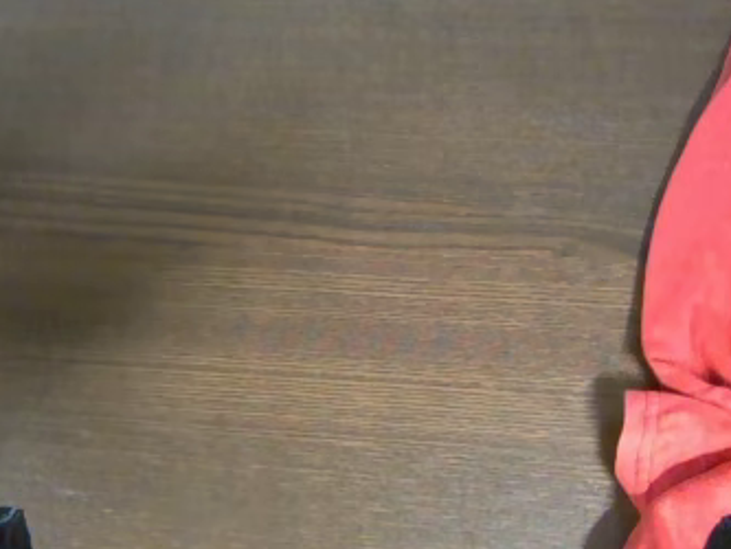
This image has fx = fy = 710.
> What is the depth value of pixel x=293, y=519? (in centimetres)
32.7 centimeters.
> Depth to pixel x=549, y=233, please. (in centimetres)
37.6 centimeters.
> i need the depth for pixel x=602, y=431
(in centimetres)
33.7 centimeters.
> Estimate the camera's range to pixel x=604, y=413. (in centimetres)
34.0 centimeters.
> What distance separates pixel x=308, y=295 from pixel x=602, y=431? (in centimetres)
15.9 centimeters.
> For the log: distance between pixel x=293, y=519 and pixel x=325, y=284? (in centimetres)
11.7 centimeters.
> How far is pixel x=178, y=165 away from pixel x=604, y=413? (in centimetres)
26.1 centimeters.
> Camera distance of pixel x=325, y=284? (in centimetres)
37.0 centimeters.
